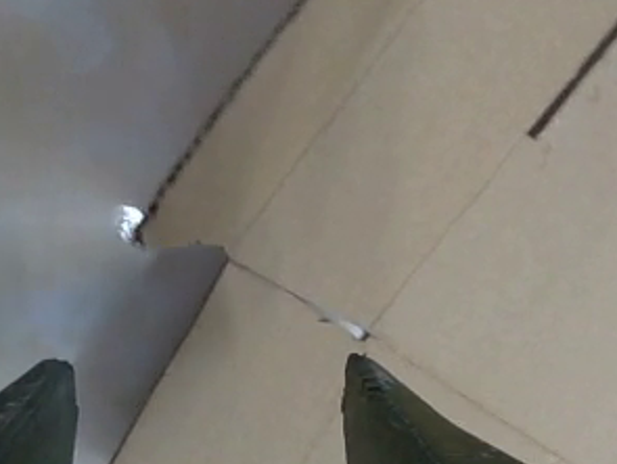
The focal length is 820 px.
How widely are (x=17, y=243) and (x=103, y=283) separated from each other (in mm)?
20

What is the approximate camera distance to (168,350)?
0.17m

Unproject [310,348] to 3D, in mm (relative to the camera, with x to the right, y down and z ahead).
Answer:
(0, 28, 195)

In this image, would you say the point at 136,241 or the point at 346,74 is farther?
the point at 346,74

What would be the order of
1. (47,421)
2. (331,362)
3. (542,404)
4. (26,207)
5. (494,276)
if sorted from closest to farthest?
(47,421) < (26,207) < (331,362) < (494,276) < (542,404)

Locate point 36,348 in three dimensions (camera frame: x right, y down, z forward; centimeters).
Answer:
(-5.3, 2.3, 15.5)

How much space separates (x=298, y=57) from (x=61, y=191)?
2.31 inches

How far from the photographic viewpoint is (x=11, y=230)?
14.7cm

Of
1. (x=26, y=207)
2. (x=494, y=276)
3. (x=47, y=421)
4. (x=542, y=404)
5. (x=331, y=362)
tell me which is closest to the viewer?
(x=47, y=421)

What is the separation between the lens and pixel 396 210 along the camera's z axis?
20.2 centimetres

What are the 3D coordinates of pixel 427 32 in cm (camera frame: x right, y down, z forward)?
(2.7, -4.6, 19.5)

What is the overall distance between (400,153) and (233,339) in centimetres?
6.0

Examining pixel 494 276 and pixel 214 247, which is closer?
pixel 214 247

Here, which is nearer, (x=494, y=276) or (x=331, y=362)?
(x=331, y=362)

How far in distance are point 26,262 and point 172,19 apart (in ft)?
0.18

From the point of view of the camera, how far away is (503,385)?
0.24 meters

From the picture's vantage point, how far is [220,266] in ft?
0.58

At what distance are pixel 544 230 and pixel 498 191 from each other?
0.02m

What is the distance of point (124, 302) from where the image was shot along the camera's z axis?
0.538ft

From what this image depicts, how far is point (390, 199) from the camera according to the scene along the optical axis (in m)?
0.20

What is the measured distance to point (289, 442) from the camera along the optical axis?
0.20 metres

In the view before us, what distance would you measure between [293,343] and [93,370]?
0.05 m

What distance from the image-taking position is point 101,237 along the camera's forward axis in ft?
0.52
